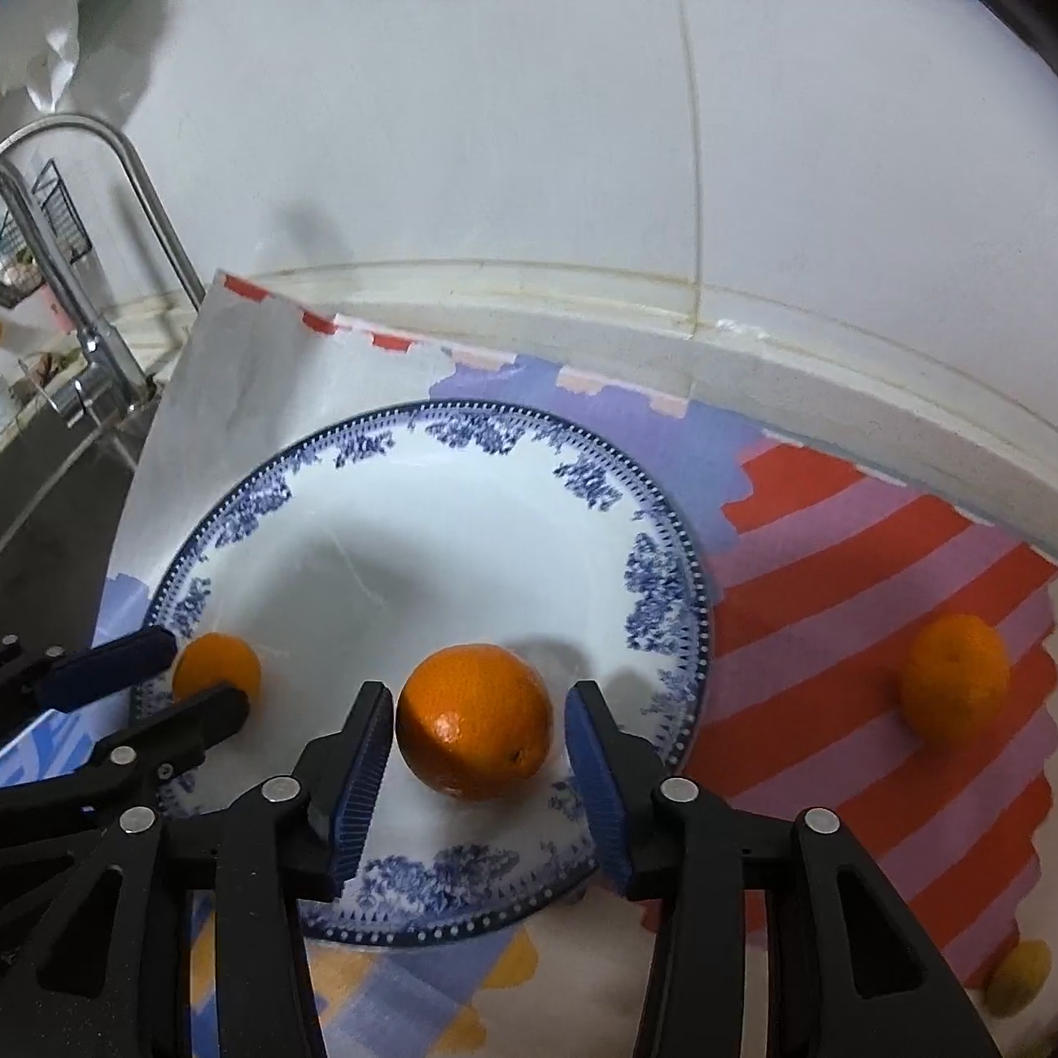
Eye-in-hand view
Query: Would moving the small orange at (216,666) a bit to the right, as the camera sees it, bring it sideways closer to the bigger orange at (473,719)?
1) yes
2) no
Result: 1)
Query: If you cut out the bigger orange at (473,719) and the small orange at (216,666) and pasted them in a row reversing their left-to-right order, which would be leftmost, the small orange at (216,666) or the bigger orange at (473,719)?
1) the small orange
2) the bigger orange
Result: 2)
